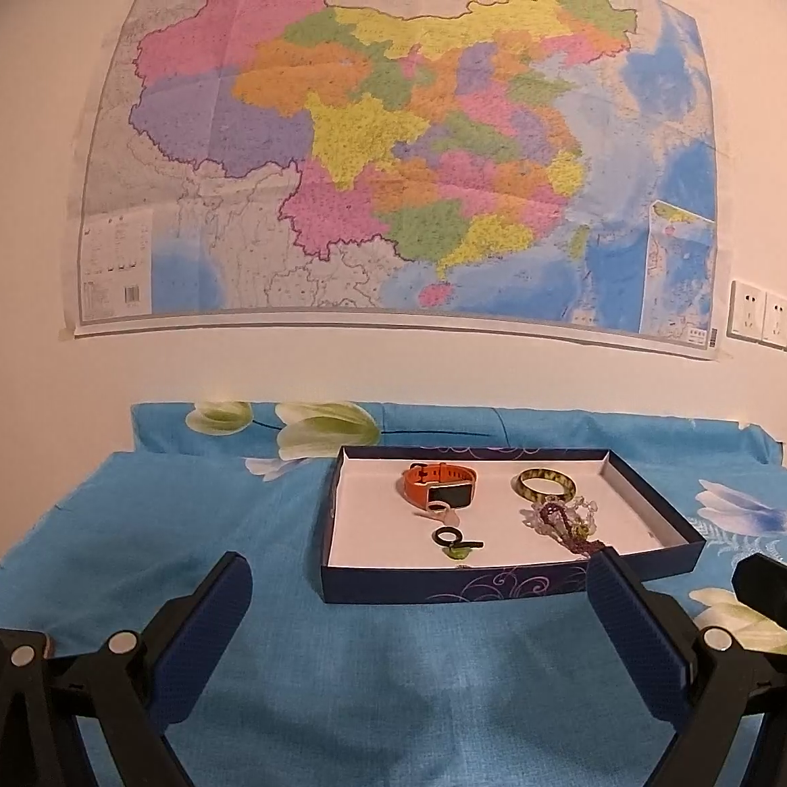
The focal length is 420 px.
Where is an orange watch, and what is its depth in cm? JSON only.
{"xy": [430, 486], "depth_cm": 35.1}
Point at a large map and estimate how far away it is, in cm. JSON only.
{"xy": [509, 159], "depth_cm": 39.4}
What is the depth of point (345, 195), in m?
0.405
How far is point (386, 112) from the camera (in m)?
0.367
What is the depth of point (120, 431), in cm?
48.0
